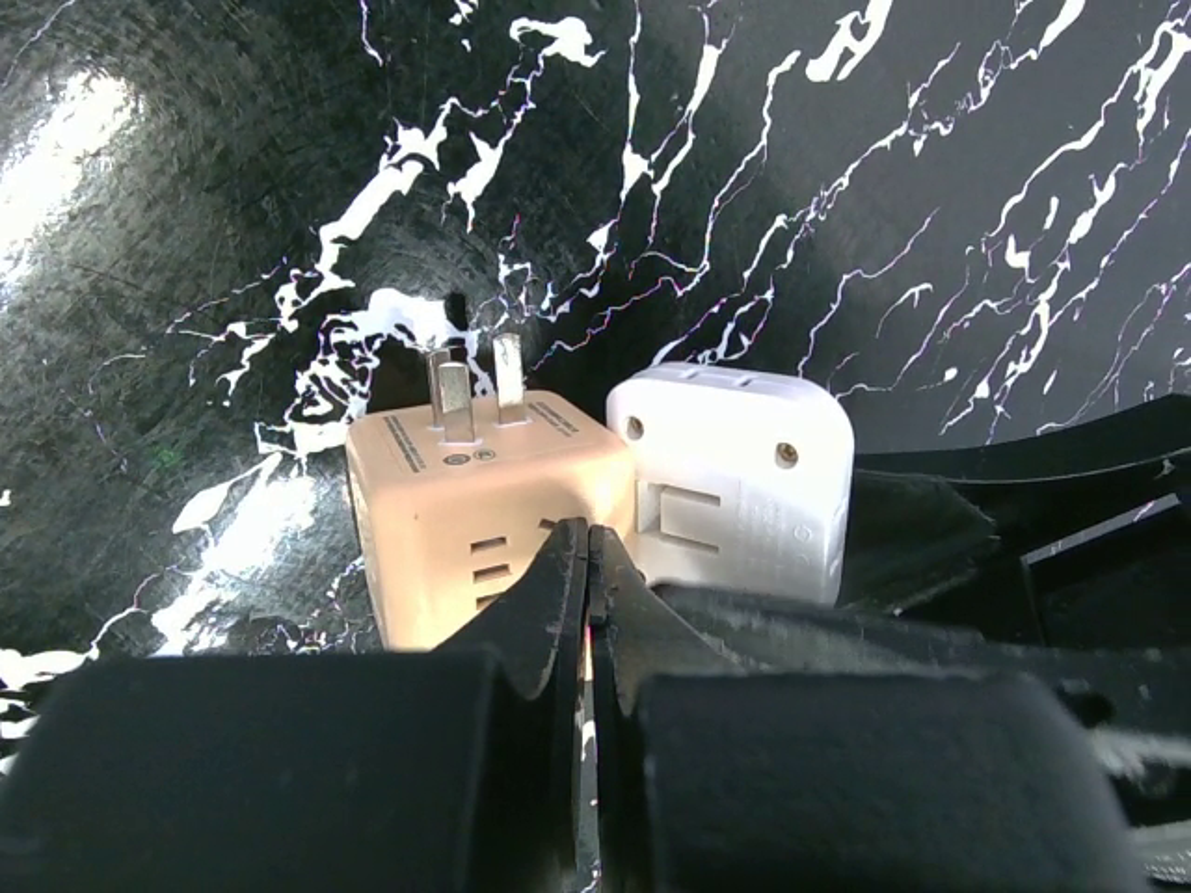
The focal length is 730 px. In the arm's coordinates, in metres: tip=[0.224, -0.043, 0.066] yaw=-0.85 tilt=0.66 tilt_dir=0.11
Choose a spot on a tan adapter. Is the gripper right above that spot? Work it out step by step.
Tan adapter: pixel (475, 505)
Going straight down, the gripper lands at: (499, 452)
Error right in the picture ≈ -0.020 m
Error up in the picture ≈ 0.010 m (measured parallel to the ground, though from here the point appears below the landing spot)
Picture right, in the arm's axes = (cos(yaw), sin(yaw)) = (cos(-0.85), sin(-0.85)) = (0.660, -0.751)
Picture up, in the arm's axes = (-sin(yaw), cos(yaw)) = (0.751, 0.660)
Move = error right · picture right + error up · picture up = -0.020 · (0.660, -0.751) + 0.010 · (0.751, 0.660) = (-0.006, 0.022) m
New position = tip + move = (0.224, -0.043) + (-0.006, 0.022) = (0.218, -0.021) m
Length of the move = √((-0.006)² + 0.022²) = 0.023 m
Lined up (within 0.02 m)? 0.023 ≥ 0.02, so no
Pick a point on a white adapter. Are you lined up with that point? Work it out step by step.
White adapter: pixel (736, 475)
Going straight down, the gripper lands at: (499, 452)
Error right in the picture ≈ 0.036 m
Error up in the picture ≈ 0.011 m (measured parallel to the ground, though from here the point appears below the landing spot)
Picture right, in the arm's axes = (cos(yaw), sin(yaw)) = (cos(-0.85), sin(-0.85)) = (0.660, -0.751)
Picture up, in the arm's axes = (-sin(yaw), cos(yaw)) = (0.751, 0.660)
Move = error right · picture right + error up · picture up = 0.036 · (0.660, -0.751) + 0.011 · (0.751, 0.660) = (0.032, -0.020) m
New position = tip + move = (0.224, -0.043) + (0.032, -0.020) = (0.256, -0.063) m
Length of the move = √(0.032² + (-0.020)²) = 0.038 m
Lined up (within 0.02 m)? 0.038 ≥ 0.02, so no
